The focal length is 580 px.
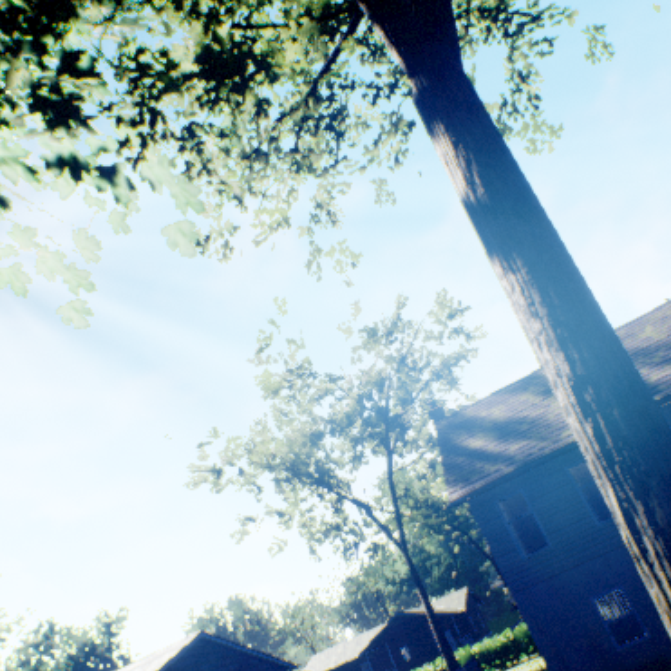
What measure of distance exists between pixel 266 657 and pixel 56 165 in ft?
72.2

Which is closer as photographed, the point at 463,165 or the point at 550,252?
the point at 550,252

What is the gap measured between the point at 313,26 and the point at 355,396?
30253 mm

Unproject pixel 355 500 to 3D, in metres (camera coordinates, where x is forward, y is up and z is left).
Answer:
(36.51, -10.81, -1.34)

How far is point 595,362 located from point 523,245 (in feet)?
3.03

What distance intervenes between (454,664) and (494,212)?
3378 centimetres

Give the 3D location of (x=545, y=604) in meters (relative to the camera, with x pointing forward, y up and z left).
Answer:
(16.68, -8.34, -6.49)

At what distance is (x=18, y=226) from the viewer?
9161 mm

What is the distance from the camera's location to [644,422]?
3.09m

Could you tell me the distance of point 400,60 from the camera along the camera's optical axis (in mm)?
4859

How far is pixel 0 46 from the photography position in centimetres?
544

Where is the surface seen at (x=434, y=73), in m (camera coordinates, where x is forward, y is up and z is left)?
(4.63, 1.95, -0.77)

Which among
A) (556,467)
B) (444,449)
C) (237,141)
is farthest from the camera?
(444,449)

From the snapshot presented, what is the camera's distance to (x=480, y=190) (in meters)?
4.11

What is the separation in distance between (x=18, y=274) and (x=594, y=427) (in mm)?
8660

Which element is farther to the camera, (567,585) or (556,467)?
(556,467)

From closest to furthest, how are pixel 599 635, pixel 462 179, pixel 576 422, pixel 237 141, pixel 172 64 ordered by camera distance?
pixel 576 422, pixel 462 179, pixel 172 64, pixel 237 141, pixel 599 635

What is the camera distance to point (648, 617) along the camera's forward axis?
15500 millimetres

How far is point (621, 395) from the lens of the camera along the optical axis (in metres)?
3.19

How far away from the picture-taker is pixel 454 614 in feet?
193

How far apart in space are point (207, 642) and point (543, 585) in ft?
43.3

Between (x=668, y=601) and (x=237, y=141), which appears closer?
(x=668, y=601)

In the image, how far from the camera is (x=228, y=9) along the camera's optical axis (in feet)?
18.8
